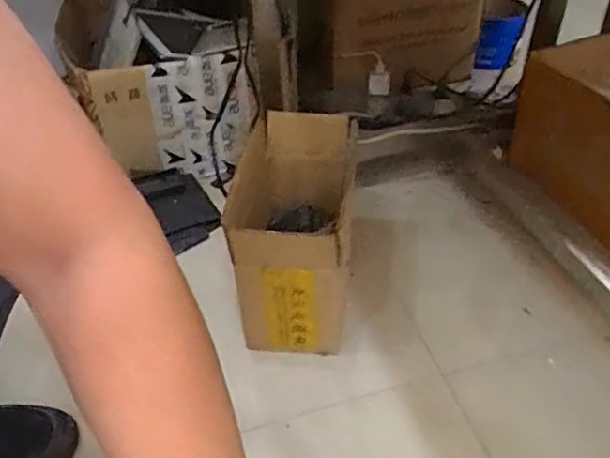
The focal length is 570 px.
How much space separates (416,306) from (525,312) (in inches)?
5.24

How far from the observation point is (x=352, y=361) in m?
0.675

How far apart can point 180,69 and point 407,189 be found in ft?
1.238

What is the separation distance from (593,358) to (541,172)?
0.979 feet

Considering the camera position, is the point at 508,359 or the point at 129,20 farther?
the point at 129,20

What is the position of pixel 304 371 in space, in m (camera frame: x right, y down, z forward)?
(-0.001, 0.165, 0.668)

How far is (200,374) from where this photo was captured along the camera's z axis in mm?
266

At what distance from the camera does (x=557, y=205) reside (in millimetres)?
814

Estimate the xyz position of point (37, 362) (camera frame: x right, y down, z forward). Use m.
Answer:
(-0.310, 0.155, 0.659)

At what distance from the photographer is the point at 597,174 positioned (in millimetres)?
781

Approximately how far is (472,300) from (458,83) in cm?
48.0

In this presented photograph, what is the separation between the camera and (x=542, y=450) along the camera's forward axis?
1.937 ft

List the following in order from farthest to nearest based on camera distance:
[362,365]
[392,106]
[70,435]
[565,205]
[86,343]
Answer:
[392,106] → [565,205] → [362,365] → [70,435] → [86,343]

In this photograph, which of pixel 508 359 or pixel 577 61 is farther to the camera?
pixel 577 61

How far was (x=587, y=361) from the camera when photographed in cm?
64.9

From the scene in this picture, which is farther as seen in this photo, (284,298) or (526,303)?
(526,303)

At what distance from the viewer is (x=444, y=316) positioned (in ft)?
2.416

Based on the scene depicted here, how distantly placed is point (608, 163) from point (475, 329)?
0.289 meters

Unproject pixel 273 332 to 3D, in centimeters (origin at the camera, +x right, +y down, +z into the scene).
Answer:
(-3.6, 11.7, 65.0)

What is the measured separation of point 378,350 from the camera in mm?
685

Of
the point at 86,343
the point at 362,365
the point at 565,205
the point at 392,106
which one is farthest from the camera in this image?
the point at 392,106

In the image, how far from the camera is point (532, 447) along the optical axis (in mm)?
596

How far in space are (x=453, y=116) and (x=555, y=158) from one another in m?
0.169
